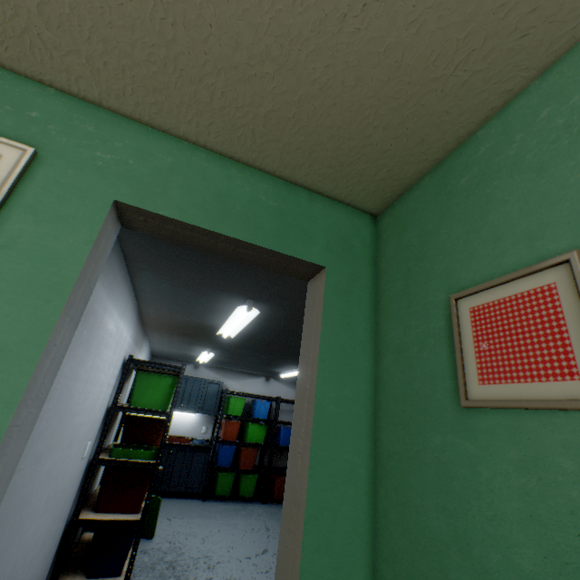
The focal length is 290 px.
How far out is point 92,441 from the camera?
2684 millimetres

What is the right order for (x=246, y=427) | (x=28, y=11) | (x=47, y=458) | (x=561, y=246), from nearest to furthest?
(x=561, y=246)
(x=28, y=11)
(x=47, y=458)
(x=246, y=427)

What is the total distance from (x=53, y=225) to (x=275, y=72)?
91cm

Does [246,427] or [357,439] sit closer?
[357,439]

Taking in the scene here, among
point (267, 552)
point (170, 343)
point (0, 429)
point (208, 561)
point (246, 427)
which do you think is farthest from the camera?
point (246, 427)

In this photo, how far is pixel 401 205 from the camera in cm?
141

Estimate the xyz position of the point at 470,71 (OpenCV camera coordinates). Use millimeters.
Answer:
(568, -688, 911)

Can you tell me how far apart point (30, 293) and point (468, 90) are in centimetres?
155

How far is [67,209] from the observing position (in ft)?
3.34

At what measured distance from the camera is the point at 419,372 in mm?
1037

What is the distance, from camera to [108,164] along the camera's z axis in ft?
3.70

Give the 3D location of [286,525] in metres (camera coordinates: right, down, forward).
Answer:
(-0.01, 0.87, 1.07)

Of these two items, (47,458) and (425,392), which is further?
(47,458)

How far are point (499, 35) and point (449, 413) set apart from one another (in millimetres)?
1108

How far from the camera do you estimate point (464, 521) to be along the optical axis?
2.51 feet

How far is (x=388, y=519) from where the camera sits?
39.2 inches

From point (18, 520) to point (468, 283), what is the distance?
7.61 feet

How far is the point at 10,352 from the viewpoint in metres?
0.83

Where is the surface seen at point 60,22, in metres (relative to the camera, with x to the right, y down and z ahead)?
(-0.74, -0.86, 0.93)

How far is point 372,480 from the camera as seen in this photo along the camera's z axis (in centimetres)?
110

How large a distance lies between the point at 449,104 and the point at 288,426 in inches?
280

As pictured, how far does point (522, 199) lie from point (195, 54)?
1131 millimetres

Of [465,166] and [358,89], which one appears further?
[465,166]
